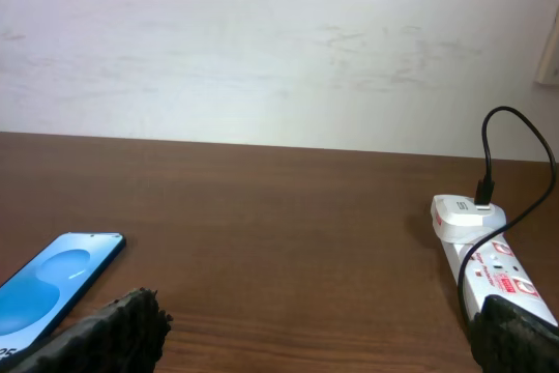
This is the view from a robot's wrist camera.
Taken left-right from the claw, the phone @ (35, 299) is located 25.1 cm left.
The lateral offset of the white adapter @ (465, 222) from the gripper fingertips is 14.6 cm right.
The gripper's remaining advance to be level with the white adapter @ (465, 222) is 22.7 cm.
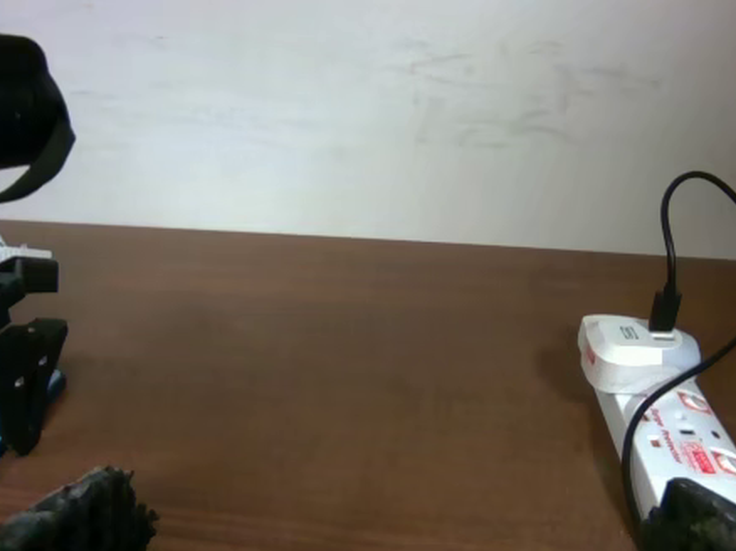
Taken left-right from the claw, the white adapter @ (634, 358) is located 14.7 cm right.
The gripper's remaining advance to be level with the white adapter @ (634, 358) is 22.7 cm.
